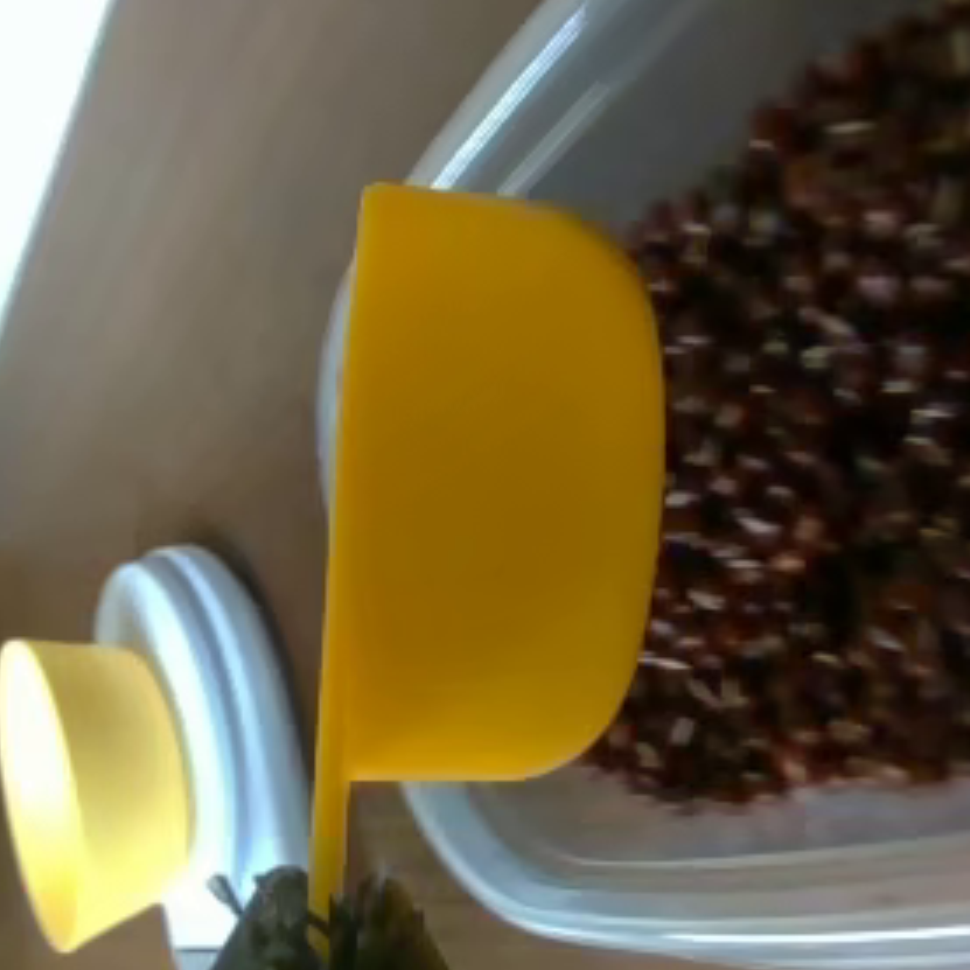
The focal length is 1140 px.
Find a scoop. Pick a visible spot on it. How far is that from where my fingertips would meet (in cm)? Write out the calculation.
Where the fingertips would meet: at (345, 930), depth ≈ 9.5 cm
Scoop: at (502, 449), depth ≈ 10.0 cm
Forward = object depth - fingertip depth = 10.0 - 9.5 = 0.5 cm
Right of the fingertips ≈ 1.4 cm
Down from the fingertips ≈ -4.0 cm
Distance = √(forward² + right² + down²) = √(0.5² + 1.4² + (-4.0)²) = 4.3 cm
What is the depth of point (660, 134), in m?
0.16
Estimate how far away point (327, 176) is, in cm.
36.1
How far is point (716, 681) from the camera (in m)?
0.17
